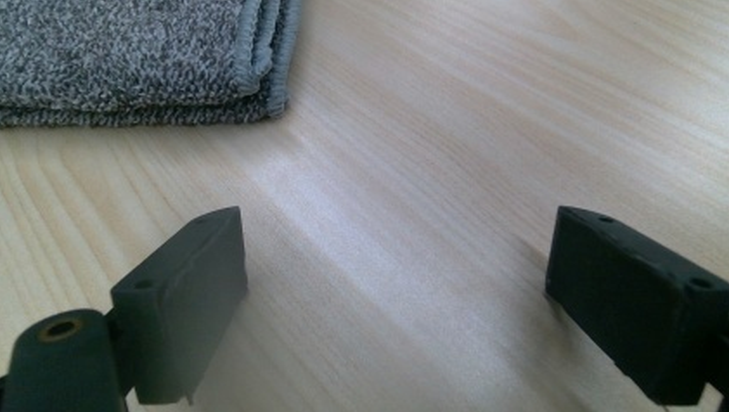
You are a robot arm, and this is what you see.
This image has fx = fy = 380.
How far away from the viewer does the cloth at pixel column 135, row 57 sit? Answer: ~11.2 centimeters
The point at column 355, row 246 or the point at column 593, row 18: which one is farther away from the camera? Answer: The point at column 593, row 18
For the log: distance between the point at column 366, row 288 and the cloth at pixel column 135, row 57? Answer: ~9.7 centimeters
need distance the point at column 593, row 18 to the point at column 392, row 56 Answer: ~8.6 centimeters
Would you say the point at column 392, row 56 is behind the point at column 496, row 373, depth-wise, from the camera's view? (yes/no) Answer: Yes
